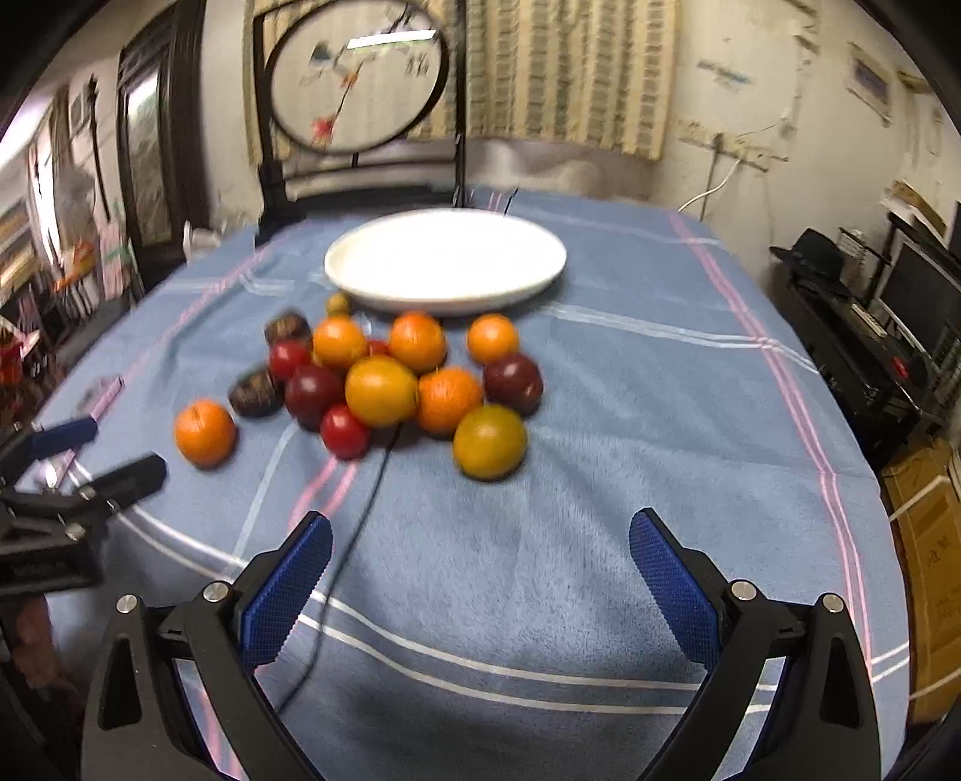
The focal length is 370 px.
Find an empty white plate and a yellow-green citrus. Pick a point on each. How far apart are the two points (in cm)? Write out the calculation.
Empty white plate: at (446, 260), depth ≈ 40.1 cm
Yellow-green citrus: at (490, 442), depth ≈ 18.9 cm
Difference across the image ≈ 19.3 cm
Depth difference = 40.1 - 18.9 = 21.2 cm
Distance = √(difference across the image² + depth difference²) = √(19.3² + 21.2²) = 28.7 cm
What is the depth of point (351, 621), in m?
0.132
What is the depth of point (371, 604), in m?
0.151
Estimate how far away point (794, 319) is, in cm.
103.1
